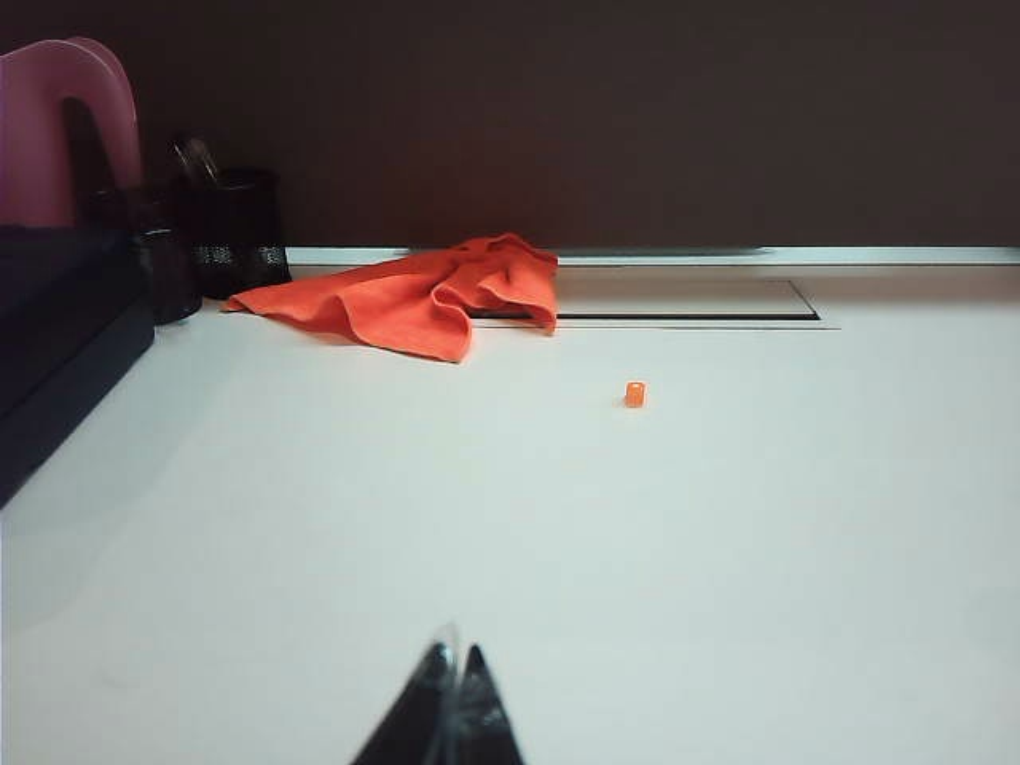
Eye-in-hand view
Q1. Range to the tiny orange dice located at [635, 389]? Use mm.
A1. about 468mm

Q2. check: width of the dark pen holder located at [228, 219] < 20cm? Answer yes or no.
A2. yes

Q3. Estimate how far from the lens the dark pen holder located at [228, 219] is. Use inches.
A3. about 25in

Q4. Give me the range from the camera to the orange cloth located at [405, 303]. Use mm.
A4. about 594mm

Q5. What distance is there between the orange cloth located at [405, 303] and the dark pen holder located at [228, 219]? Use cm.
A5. about 18cm

